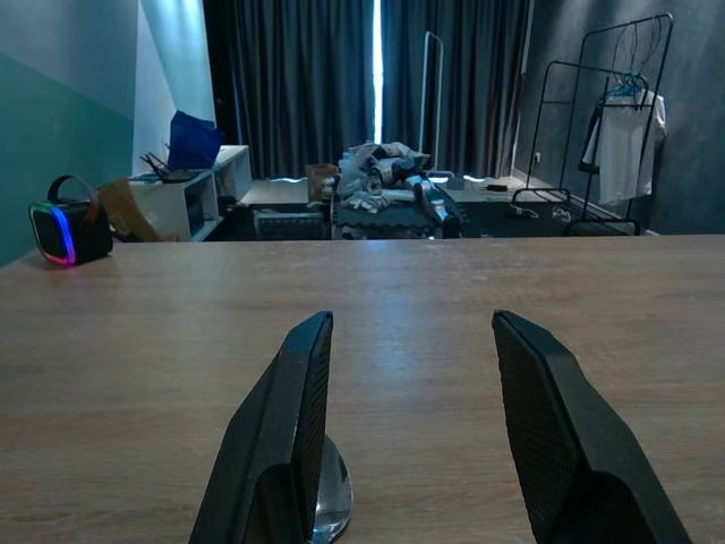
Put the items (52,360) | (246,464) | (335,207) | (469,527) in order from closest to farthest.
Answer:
1. (246,464)
2. (469,527)
3. (52,360)
4. (335,207)

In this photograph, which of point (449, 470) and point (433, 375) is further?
point (433, 375)

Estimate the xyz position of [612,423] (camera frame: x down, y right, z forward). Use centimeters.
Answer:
(2.4, 3.9, 7.1)

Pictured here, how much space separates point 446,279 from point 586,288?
0.164m

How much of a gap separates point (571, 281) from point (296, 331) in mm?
545

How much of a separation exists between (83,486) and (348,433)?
165 mm

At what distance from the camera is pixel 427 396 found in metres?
0.357

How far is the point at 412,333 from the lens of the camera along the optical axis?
44.7 centimetres

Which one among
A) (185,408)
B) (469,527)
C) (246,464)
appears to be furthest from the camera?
(185,408)

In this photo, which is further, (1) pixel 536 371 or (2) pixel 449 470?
(2) pixel 449 470

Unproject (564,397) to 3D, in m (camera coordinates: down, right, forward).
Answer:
(0.021, 0.033, 0.075)

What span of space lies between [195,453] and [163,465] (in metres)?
0.020

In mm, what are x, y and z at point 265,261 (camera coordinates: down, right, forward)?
(-8, -131, 623)

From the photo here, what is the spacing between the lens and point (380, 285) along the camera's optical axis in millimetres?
554

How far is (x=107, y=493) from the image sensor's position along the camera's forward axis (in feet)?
0.891

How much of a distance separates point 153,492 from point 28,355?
0.227 metres

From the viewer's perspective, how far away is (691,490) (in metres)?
0.269

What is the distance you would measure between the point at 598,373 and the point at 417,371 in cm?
15.1

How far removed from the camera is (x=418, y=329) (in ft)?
1.491

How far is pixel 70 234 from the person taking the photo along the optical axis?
585 mm

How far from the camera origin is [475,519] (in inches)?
10.00

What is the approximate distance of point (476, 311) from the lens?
492mm

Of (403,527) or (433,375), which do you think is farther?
(433,375)
